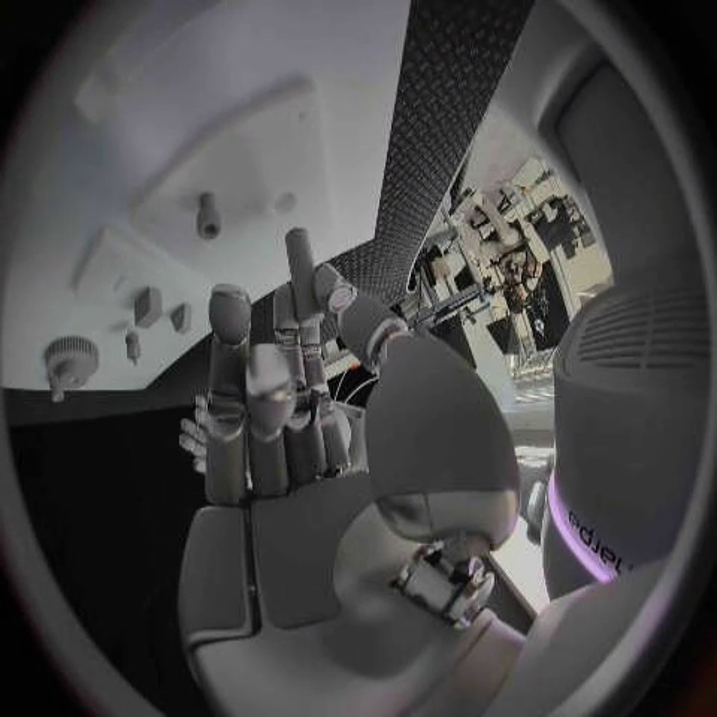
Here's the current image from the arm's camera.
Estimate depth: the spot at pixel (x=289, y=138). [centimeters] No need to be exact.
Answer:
8 centimeters.
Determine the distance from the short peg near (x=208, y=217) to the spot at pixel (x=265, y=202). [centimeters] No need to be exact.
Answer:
5 centimeters.
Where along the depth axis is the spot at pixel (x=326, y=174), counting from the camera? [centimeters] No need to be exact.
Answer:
11 centimeters.
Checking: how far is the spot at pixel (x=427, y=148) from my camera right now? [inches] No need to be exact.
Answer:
5 inches.
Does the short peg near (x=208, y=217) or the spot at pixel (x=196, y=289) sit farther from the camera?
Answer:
The spot at pixel (x=196, y=289).
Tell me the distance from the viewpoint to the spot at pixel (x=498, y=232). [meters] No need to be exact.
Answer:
1.84 meters.
